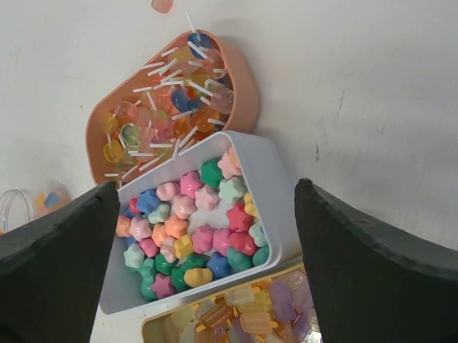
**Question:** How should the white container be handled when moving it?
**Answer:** Keep it level so nothing spills.

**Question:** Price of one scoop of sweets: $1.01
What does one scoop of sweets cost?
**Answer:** $1.01

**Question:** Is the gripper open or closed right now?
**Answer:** The gripper is open, with a wide gap between its two dark fingers.

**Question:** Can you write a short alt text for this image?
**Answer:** A robot gripper reaches over containers of colorful candies on a pale surface.

**Question:** How far should I advance the hand so its fingertips are level with the spot near column 25, row 205, in metres? Answer in JSON.
**Answer:** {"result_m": 0.142}

